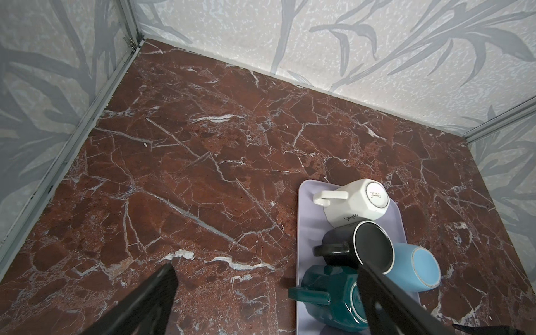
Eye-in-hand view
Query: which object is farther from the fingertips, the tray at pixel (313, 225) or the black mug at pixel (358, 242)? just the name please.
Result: tray
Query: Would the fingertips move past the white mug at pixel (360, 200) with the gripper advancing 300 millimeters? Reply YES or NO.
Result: YES
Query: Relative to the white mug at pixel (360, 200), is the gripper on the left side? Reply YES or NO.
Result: YES
